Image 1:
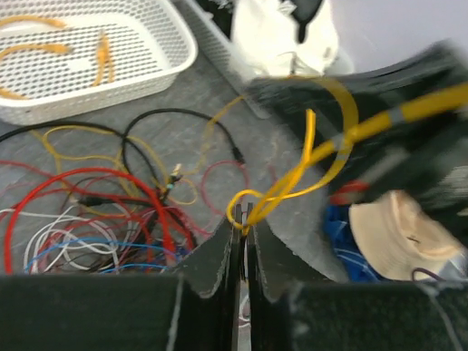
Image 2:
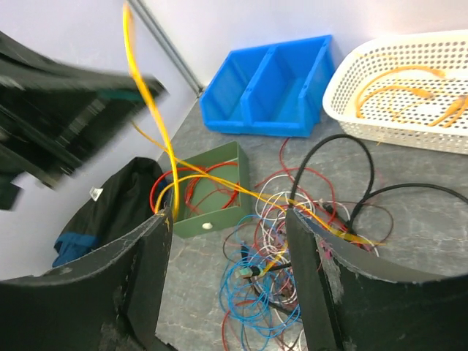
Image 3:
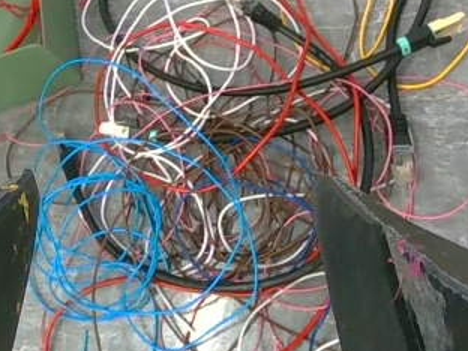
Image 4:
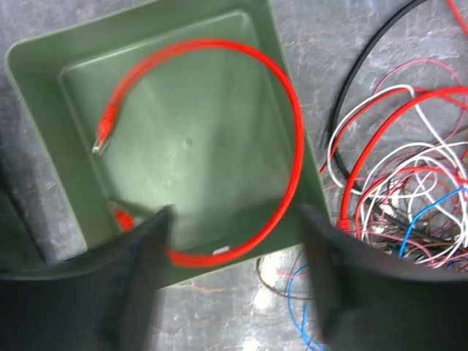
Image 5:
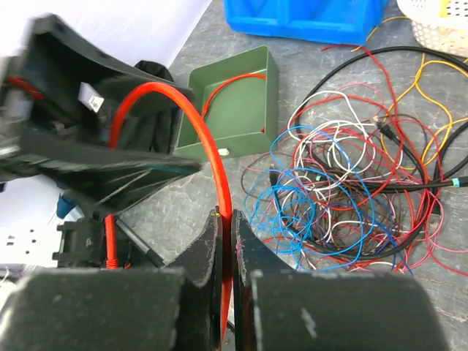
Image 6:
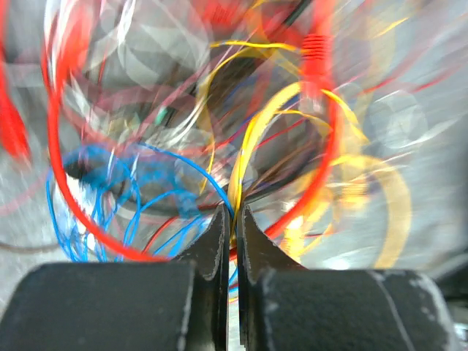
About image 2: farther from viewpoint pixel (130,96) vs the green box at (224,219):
the green box at (224,219)
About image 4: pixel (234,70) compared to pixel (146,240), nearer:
pixel (146,240)
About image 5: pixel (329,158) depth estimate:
45.3 cm
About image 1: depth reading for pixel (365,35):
70.2 cm
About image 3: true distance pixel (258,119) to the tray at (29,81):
18.6 cm
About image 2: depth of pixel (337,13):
61.7 cm
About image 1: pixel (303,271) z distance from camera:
8.2 cm
